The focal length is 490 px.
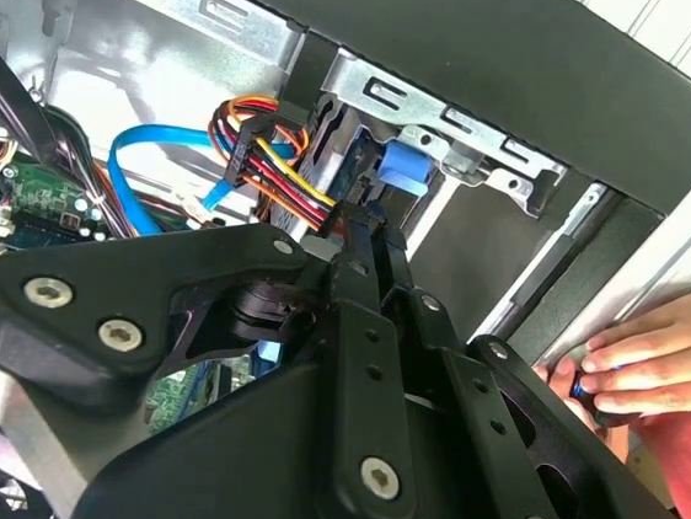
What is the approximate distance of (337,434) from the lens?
6.6 centimetres

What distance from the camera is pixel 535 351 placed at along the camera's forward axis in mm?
188

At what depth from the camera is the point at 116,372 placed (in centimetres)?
6.4

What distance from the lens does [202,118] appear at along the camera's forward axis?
0.980ft

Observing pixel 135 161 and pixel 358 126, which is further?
pixel 135 161

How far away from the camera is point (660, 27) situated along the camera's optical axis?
1.001 feet

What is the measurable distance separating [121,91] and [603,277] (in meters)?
0.271

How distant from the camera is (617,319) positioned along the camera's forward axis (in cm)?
43.1

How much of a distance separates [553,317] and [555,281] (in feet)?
0.052

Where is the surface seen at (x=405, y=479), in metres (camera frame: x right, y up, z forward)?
(0.008, -0.029, 0.065)

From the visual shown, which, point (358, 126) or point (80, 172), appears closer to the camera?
point (358, 126)

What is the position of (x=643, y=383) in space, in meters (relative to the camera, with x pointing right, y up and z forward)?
(0.233, -0.097, 0.384)

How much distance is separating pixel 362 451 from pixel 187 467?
23 millimetres

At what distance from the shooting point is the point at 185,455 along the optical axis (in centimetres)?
6.1

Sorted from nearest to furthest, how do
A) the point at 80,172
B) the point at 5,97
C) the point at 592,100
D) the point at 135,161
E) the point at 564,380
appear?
1. the point at 592,100
2. the point at 5,97
3. the point at 80,172
4. the point at 135,161
5. the point at 564,380

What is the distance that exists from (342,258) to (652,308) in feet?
1.349

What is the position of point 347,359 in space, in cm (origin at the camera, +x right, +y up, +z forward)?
(0.0, -1.7, 8.1)

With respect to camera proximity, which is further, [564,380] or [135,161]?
[564,380]

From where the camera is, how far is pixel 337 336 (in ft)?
0.286

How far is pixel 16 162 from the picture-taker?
283mm

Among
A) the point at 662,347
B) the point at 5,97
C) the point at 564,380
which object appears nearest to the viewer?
the point at 5,97

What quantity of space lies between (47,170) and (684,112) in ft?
1.035

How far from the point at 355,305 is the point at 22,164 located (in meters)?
0.277
